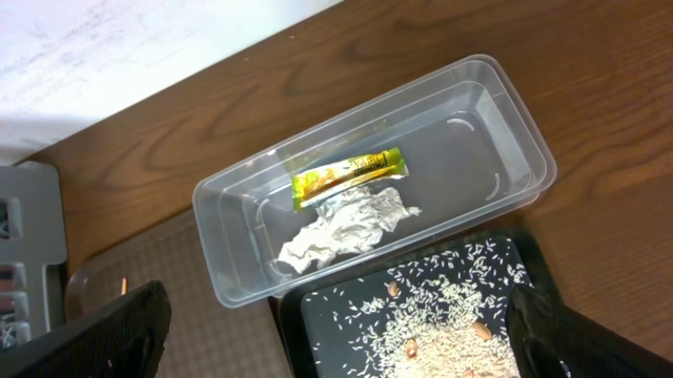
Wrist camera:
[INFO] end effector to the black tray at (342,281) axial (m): 0.243
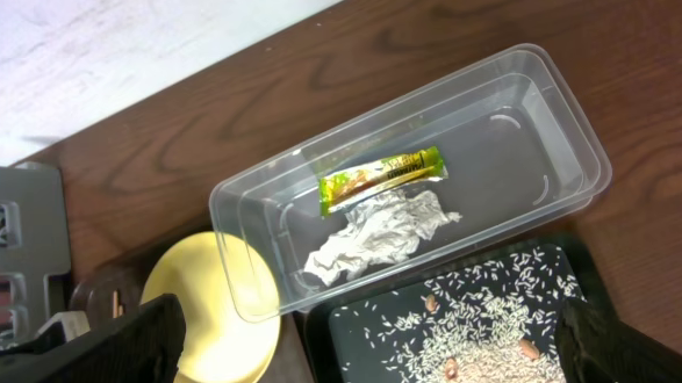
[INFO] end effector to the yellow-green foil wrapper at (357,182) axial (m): 0.290
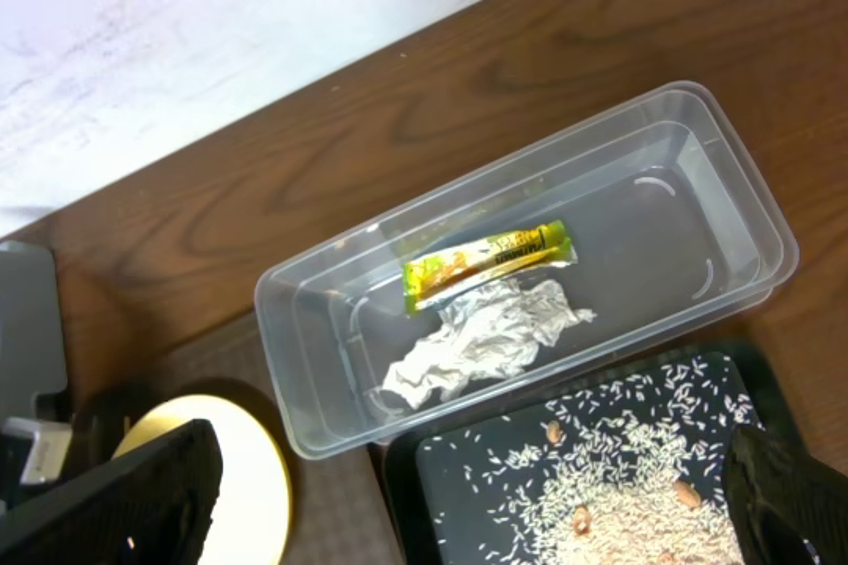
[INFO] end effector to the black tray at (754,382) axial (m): 0.218
